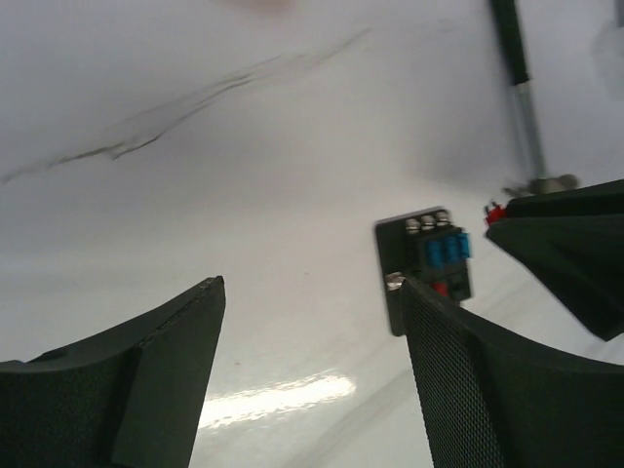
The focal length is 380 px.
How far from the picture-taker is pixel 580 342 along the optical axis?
1.283 feet

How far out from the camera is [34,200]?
19.1 cm

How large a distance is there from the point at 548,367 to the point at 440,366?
42 mm

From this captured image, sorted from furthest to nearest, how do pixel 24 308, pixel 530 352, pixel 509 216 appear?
1. pixel 509 216
2. pixel 24 308
3. pixel 530 352

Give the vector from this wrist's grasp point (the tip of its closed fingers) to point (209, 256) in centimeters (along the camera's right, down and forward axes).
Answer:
(-5.5, -0.5, 7.8)

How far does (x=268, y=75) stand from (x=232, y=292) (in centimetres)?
13.9

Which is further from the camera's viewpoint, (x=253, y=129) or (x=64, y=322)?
(x=253, y=129)

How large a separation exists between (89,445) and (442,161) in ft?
0.962

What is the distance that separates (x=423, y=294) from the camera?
0.120m

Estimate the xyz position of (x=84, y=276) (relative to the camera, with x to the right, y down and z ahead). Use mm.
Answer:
(-121, 22, 201)

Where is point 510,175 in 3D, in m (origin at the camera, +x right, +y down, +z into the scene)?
(0.177, -0.053, 0.339)

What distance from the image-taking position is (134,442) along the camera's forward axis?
7.9cm

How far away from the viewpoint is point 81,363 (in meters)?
0.066

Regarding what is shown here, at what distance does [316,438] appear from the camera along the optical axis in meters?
0.261

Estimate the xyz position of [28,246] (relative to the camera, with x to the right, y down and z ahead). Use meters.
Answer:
(-0.142, 0.005, 0.190)

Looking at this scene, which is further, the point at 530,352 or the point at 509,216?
the point at 509,216

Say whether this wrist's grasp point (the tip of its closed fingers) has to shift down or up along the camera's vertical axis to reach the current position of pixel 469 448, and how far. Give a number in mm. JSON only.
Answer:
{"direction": "down", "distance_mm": 29}

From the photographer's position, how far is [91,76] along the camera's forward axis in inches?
7.87

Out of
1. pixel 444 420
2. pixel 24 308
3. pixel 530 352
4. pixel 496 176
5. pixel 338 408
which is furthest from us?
pixel 496 176

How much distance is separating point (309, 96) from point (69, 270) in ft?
0.579

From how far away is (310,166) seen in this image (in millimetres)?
255

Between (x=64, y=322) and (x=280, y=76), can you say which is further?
(x=280, y=76)

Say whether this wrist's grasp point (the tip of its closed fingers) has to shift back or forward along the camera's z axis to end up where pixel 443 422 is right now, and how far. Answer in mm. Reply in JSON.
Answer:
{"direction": "back", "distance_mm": 50}

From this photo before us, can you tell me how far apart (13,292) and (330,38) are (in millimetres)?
240

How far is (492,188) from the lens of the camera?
330mm

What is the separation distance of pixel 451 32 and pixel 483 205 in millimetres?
143

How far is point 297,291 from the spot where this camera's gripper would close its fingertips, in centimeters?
10.5
